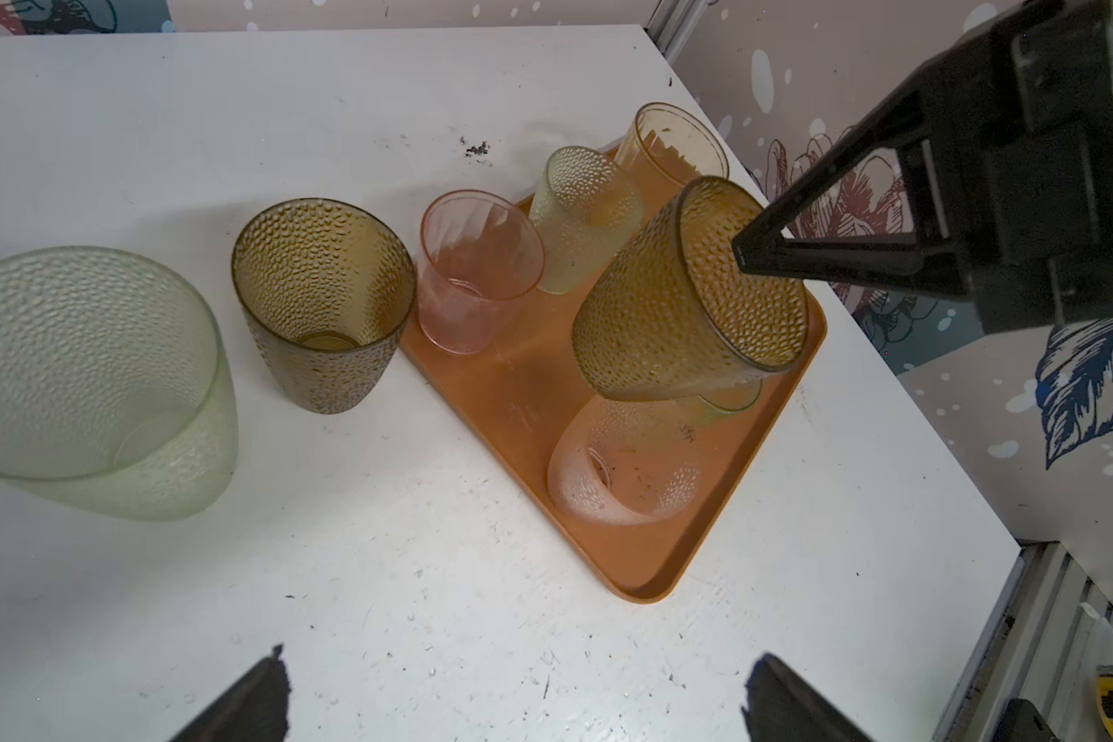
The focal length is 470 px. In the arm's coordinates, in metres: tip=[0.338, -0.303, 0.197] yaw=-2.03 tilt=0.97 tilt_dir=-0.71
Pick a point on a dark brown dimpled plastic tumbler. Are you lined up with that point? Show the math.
Dark brown dimpled plastic tumbler: at (684, 291)
Where the gripper would land, going straight down: (391, 667)
Offset right in the image ≈ 0.058 m
Offset up in the image ≈ 0.104 m
Image right, in the arm's axes = (cos(yaw), sin(yaw)) = (cos(-2.03), sin(-2.03)) = (-0.443, -0.896)
Image up, in the arm's axes = (-sin(yaw), cos(yaw)) = (0.896, -0.443)
Move = offset right * image right + offset up * image up = 0.058 * (-0.443, -0.896) + 0.104 * (0.896, -0.443) = (0.067, -0.098) m
Goal = tip + move = (0.338, -0.303) + (0.067, -0.098) = (0.405, -0.401) m
Length of the move = sqrt(0.067^2 + (-0.098)^2) = 0.119 m
Lined up (within 0.02 m)? 0.119 >= 0.02, so no
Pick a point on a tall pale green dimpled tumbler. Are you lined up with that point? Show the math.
Tall pale green dimpled tumbler: at (66, 378)
Where the gripper would land, going straight down: (391, 667)
Offset right in the image ≈ -0.151 m
Offset up in the image ≈ 0.102 m
Image right, in the arm's axes = (cos(yaw), sin(yaw)) = (cos(-2.03), sin(-2.03)) = (-0.443, -0.896)
Image up, in the arm's axes = (-sin(yaw), cos(yaw)) = (0.896, -0.443)
Move = offset right * image right + offset up * image up = -0.151 * (-0.443, -0.896) + 0.102 * (0.896, -0.443) = (0.158, 0.090) m
Goal = tip + move = (0.338, -0.303) + (0.158, 0.090) = (0.496, -0.213) m
Length of the move = sqrt(0.158^2 + 0.090^2) = 0.182 m
Lined up (within 0.02 m)? 0.182 >= 0.02, so no
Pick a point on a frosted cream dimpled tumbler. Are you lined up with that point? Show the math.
Frosted cream dimpled tumbler: at (624, 472)
Where the gripper would land, going straight down: (391, 667)
Offset right in the image ≈ 0.100 m
Offset up in the image ≈ 0.086 m
Image right, in the arm's axes = (cos(yaw), sin(yaw)) = (cos(-2.03), sin(-2.03)) = (-0.443, -0.896)
Image up, in the arm's axes = (-sin(yaw), cos(yaw)) = (0.896, -0.443)
Move = offset right * image right + offset up * image up = 0.100 * (-0.443, -0.896) + 0.086 * (0.896, -0.443) = (0.033, -0.128) m
Goal = tip + move = (0.338, -0.303) + (0.033, -0.128) = (0.371, -0.431) m
Length of the move = sqrt(0.033^2 + (-0.128)^2) = 0.132 m
Lined up (within 0.02 m)? 0.132 >= 0.02, so no
